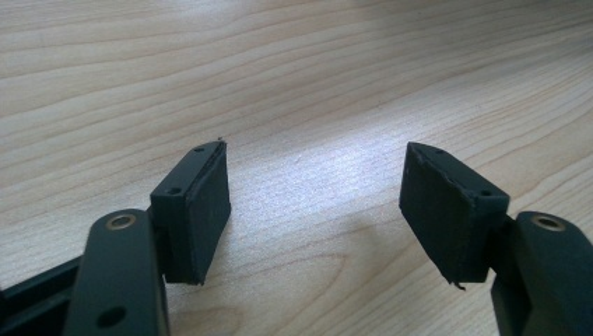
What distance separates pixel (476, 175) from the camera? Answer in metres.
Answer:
0.077
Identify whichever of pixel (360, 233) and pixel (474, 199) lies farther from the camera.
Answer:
pixel (360, 233)
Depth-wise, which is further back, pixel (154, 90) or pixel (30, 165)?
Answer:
pixel (154, 90)
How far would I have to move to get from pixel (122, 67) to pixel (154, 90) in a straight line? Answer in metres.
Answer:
0.019
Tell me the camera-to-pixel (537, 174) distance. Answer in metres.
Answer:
0.141
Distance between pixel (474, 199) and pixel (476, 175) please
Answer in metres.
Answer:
0.012
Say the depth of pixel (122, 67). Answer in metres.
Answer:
0.130
